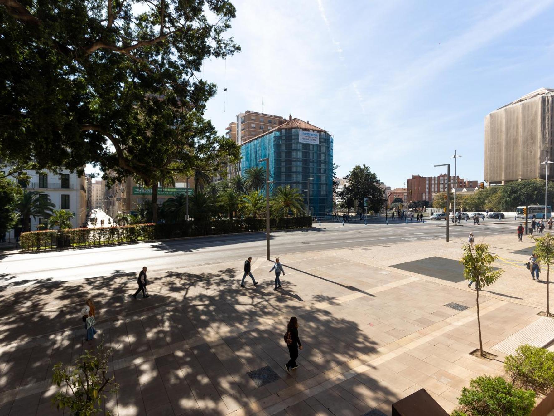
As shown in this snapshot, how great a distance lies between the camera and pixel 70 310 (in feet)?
32.7

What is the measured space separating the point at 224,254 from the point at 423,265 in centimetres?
1300

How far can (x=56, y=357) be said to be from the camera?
7.03 m

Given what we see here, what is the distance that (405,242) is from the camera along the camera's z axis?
27.6 meters

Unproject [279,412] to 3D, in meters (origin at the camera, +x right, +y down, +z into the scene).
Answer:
(0.03, 3.81, 5.35)

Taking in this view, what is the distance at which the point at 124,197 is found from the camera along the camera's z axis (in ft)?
223

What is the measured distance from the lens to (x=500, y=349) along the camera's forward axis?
25.4ft

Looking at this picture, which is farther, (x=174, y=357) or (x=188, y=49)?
(x=188, y=49)

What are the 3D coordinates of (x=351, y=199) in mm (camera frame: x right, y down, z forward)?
(17260, -2051, 67549)

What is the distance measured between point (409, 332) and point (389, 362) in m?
2.03

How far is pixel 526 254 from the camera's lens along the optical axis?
2139 centimetres

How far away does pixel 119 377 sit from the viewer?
6209mm

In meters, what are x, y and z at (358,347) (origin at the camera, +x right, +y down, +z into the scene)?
(2.15, 3.70, 7.69)

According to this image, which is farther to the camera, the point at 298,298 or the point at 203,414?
the point at 298,298

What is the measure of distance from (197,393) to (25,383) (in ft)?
12.6

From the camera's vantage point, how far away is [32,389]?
582 cm

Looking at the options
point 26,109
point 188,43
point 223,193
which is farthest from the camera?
point 223,193

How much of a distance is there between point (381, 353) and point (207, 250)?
55.6 feet

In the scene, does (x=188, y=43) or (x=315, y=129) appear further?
(x=315, y=129)

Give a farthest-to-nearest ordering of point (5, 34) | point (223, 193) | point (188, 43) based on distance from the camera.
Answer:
1. point (223, 193)
2. point (188, 43)
3. point (5, 34)

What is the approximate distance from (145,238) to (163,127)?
16187mm

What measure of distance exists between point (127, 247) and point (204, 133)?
40.0ft

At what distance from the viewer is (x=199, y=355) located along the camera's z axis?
282 inches
